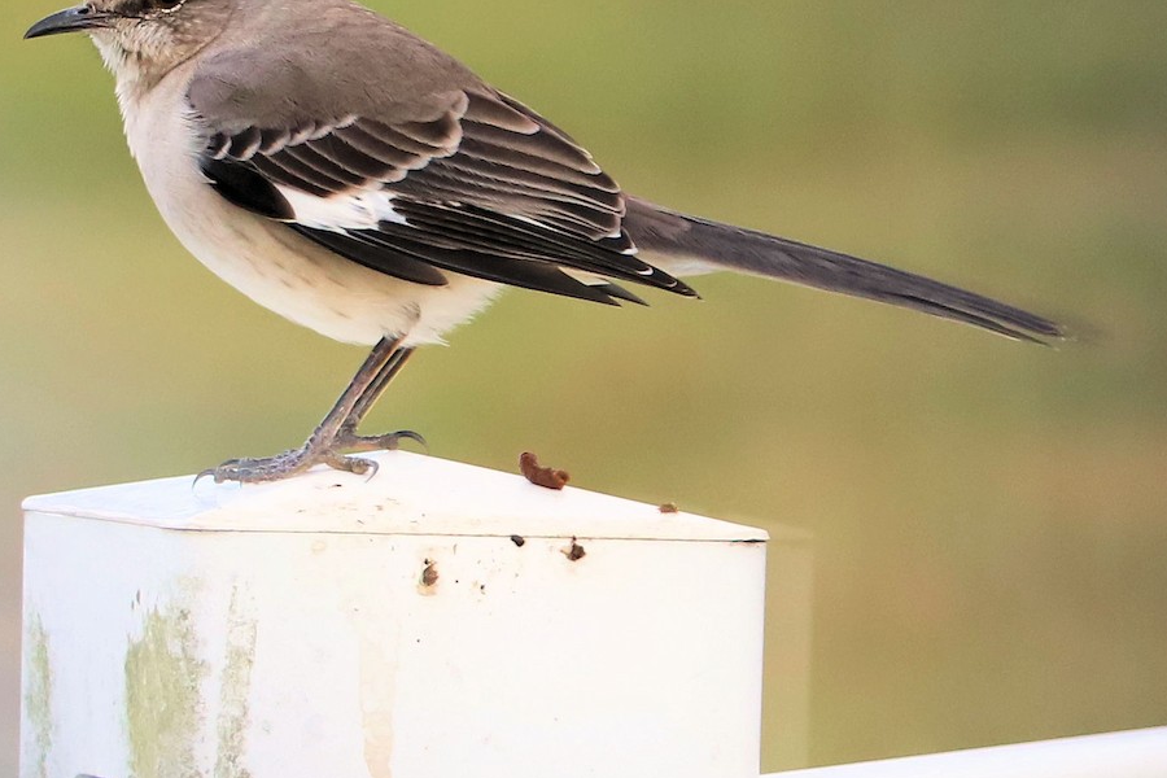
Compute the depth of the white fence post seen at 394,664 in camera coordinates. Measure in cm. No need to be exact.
49cm
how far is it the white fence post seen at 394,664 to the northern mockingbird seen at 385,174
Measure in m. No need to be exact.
0.21m
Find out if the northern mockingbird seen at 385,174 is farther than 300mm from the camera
yes
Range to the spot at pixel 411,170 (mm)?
670mm
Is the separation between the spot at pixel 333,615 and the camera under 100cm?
yes
